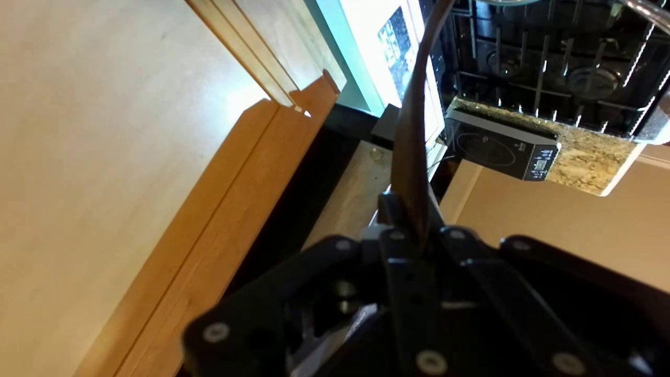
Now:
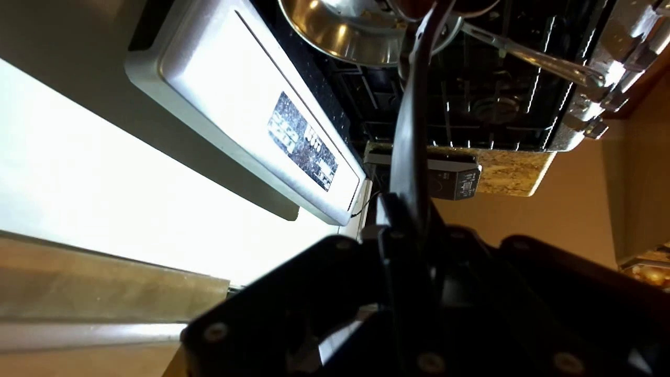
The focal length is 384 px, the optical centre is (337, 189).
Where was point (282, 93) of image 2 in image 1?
[399, 7]
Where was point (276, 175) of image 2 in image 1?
[373, 81]
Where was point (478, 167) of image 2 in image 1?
[557, 146]
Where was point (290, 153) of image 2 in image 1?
[389, 66]
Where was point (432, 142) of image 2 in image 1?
[518, 107]
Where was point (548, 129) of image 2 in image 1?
[642, 110]
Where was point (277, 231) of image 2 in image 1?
hidden
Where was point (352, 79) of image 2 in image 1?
[460, 24]
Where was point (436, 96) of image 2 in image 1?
[536, 52]
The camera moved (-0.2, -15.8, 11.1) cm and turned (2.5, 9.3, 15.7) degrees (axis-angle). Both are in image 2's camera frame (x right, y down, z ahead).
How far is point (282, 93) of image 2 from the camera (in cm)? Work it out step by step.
Match in image 1: (399, 7)
Lens distortion: small
With the camera's turn undone = (399, 7) rotated by (-2.5, -9.3, -15.7) degrees = (288, 26)
Parallax in y = 26 - 93 = -67 px
Pixels from centre = 26 - 189 = -163 px
Depth = (focal length · move down - pixels from centre · move ahead) / parallax = (384 · (-15.8) - (-163) · 11.1) / (-67) = (-6067.2 - (-1809.3)) / (-67) = -4257.9 / (-67) = 63.6 cm
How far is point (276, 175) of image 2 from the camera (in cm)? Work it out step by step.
Match in image 1: (373, 81)
Lens distortion: small
With the camera's turn undone = (373, 81) rotated by (-2.5, -9.3, -15.7) degrees = (283, 101)
Parallax in y = 101 - 175 = -74 px
Pixels from centre = 101 - 189 = -88 px
Depth = (focal length · move down - pixels from centre · move ahead) / parallax = (384 · (-15.8) - (-88) · 11.1) / (-74) = (-6067.2 - (-976.8)) / (-74) = -5090.4 / (-74) = 68.8 cm
